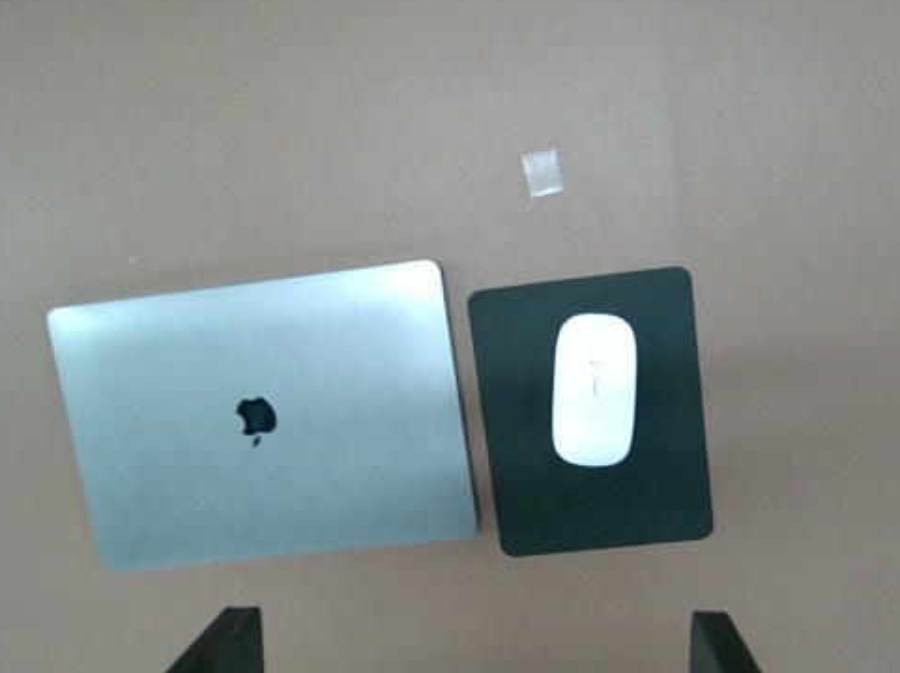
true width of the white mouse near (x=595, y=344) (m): 0.060
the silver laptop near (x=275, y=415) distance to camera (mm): 550
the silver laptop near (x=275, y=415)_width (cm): 21.2
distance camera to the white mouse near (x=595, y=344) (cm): 52.6
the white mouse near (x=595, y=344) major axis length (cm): 11.2
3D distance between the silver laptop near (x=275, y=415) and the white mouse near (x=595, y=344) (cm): 24.7
